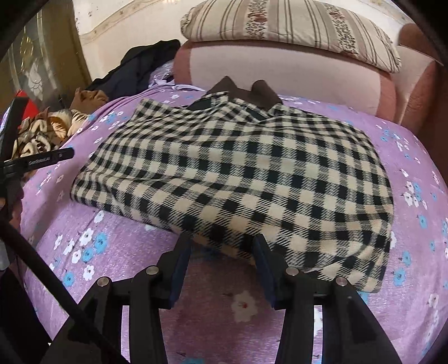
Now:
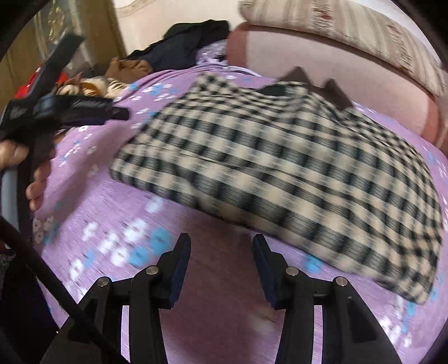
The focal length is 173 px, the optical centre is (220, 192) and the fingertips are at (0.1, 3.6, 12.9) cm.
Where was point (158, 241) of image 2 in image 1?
[99, 243]
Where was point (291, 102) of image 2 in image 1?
[209, 113]
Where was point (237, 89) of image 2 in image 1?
[168, 110]
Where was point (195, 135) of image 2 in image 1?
[123, 159]
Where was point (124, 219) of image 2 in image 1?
[79, 230]
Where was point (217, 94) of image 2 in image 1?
[150, 118]
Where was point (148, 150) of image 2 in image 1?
[92, 175]
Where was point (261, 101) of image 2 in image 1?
[184, 118]
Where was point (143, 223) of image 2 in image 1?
[91, 231]
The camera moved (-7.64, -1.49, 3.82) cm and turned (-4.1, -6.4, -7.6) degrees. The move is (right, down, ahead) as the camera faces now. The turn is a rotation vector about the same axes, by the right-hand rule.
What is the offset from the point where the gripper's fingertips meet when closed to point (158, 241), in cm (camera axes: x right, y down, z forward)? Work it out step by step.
In image 1: (99, 243)
Lens distortion: too large to triangulate
Depth ≈ 14.1 cm
Right of the camera ≈ -5.5 cm
Down from the camera ≈ 4.3 cm
Offset = (right, down, depth) - fingertips = (-5.5, 4.3, 14.1) - (0.1, 3.6, 12.9) = (-5.6, 0.7, 1.2) cm
Is that point where the fingertips would close? no
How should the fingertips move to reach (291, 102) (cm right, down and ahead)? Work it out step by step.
In image 1: (209, 113)
Lens distortion: too large to triangulate
Depth ≈ 21.7 cm
Right of the camera ≈ 10.6 cm
Down from the camera ≈ -13.5 cm
Offset = (right, down, depth) - fingertips = (10.6, -13.5, 21.7) - (0.1, 3.6, 12.9) = (10.5, -17.1, 8.8) cm
Is that point where the fingertips would close? no
